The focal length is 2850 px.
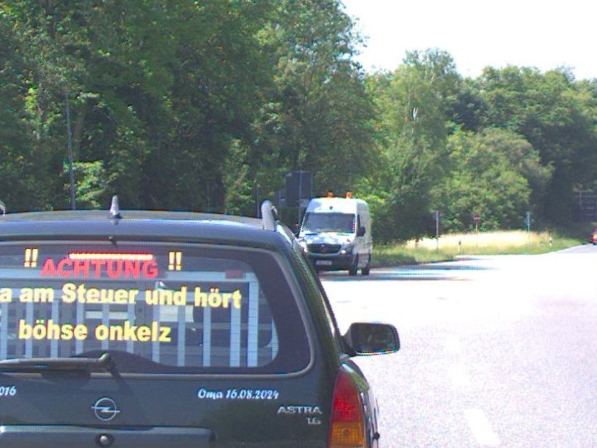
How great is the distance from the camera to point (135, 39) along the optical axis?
77699mm

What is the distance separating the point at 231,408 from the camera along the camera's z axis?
810 cm

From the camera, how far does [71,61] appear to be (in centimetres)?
7994

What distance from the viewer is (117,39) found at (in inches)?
3000

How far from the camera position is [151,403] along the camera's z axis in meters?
8.11

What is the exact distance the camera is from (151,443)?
806 centimetres

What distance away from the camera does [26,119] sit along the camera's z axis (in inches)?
2959
